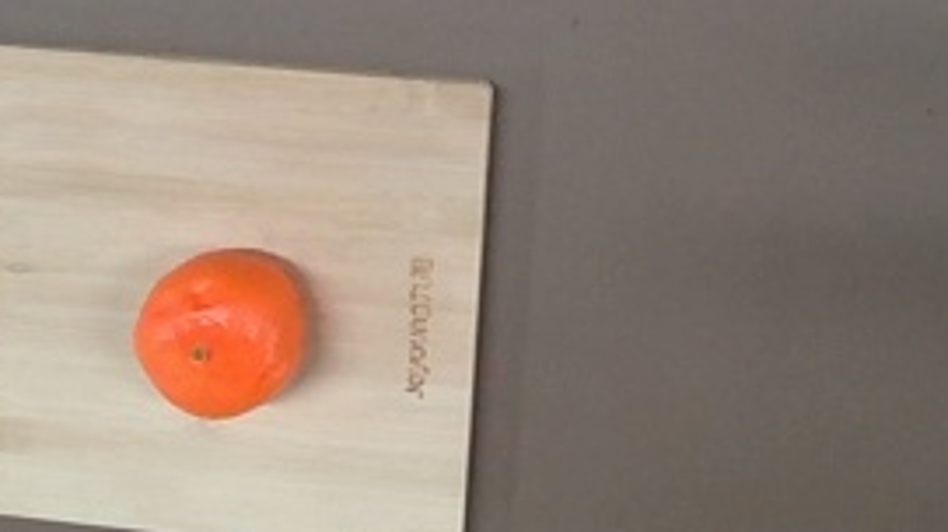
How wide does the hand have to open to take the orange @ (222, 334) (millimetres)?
~75 mm.
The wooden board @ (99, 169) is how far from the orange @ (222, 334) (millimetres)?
~110 mm.
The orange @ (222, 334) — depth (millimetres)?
~593 mm.
